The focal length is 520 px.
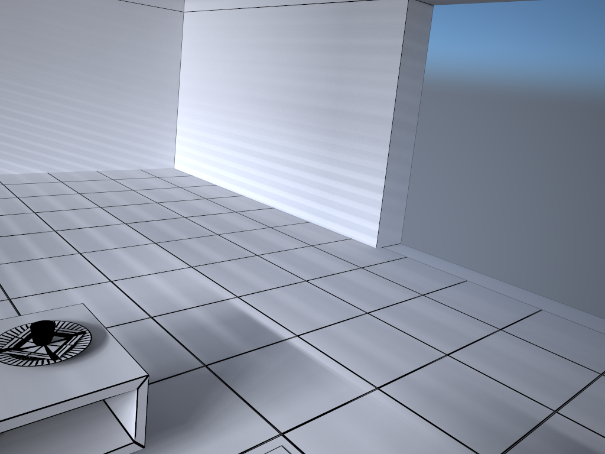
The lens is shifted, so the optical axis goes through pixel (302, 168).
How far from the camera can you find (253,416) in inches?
87.8

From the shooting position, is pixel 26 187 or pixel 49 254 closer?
pixel 49 254

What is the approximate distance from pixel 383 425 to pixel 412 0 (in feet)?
11.2

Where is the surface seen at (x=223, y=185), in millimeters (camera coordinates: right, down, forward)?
(-1009, 208, 6659)

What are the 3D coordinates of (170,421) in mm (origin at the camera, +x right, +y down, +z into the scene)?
(-543, 1039, 2143)

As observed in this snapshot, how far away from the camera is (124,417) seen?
1.85 metres

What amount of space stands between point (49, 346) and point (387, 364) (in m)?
1.68

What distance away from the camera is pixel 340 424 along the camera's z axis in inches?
88.0

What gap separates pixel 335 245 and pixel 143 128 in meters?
3.72

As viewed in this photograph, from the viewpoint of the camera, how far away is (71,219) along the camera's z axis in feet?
15.5

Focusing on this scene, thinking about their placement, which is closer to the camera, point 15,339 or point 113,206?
point 15,339

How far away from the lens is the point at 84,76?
656cm

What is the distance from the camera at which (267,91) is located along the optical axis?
19.4ft

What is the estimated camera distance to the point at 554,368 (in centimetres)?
291

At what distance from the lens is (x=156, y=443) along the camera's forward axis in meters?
2.01

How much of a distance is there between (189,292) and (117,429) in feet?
5.11

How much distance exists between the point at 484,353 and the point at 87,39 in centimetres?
577

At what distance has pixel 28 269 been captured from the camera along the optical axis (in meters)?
3.52

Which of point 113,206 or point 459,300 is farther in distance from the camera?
point 113,206

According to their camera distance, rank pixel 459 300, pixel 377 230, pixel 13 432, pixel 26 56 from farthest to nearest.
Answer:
pixel 26 56 > pixel 377 230 > pixel 459 300 > pixel 13 432

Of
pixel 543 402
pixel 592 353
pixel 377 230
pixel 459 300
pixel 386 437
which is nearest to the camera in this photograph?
pixel 386 437

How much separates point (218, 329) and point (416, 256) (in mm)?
2278

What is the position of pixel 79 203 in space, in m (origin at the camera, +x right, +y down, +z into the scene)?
(-2.25, 0.35, 5.25)
